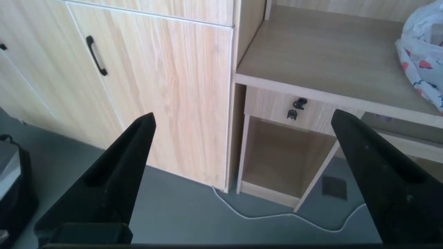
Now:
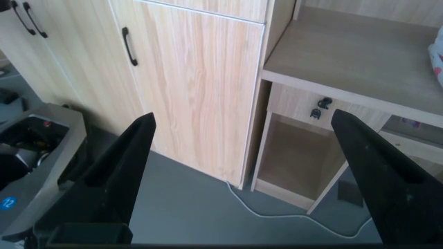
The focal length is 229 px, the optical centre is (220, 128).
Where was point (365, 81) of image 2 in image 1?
[338, 80]
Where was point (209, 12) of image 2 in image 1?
[175, 17]
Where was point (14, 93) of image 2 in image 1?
out of view
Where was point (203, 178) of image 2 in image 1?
[187, 185]
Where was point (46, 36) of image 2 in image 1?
[5, 48]
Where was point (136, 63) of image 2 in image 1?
[105, 73]
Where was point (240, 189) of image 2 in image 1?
[226, 192]
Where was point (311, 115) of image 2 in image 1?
[288, 116]
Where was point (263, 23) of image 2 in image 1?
[231, 26]
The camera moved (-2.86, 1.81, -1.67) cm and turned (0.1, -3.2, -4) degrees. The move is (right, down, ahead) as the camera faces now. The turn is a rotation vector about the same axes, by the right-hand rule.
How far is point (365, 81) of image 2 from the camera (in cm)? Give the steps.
In image 1: (338, 80)
Lens distortion: small
Corrected for the turn = (338, 80) rotated by (-0.1, 3.2, 4) degrees = (358, 88)
Shift in x = 358 - 365 = -7 px, too small to triangulate
Depth ≈ 55.0 cm
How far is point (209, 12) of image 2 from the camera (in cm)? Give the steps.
In image 1: (175, 17)
Lens distortion: small
Corrected for the turn = (175, 17) rotated by (-0.1, 3.2, 4) degrees = (196, 16)
Shift in x = 196 - 209 = -13 px
Pixels from centre = 196 - 220 = -24 px
Depth = (focal length * move right - pixels from centre * move ahead) / shift = (229 * (-2.86) - (-24) * (-1.67)) / (-13) = (-654.94 - 40.08) / (-13) = -695.02 / (-13) = 53.5 cm
